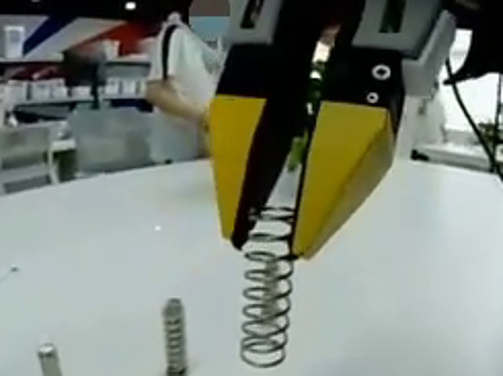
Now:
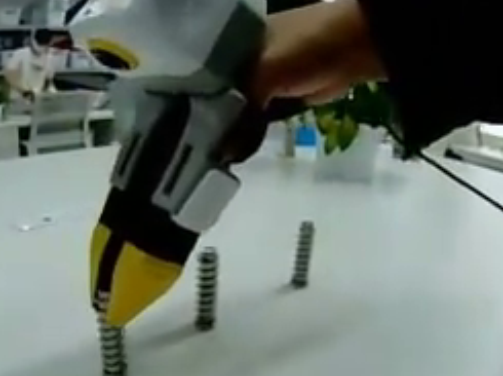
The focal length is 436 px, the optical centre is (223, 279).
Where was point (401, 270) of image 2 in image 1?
[374, 287]
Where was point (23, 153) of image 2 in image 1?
out of view
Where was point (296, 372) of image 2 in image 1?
out of view
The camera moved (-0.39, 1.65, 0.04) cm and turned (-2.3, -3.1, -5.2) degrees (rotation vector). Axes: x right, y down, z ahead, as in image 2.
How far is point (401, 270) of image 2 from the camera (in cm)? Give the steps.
Match in image 1: (374, 287)
Lens distortion: too large to triangulate
Depth ≈ 44.2 cm
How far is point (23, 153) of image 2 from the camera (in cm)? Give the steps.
Match in image 1: out of view, so can't triangulate
Depth ≈ 277.3 cm
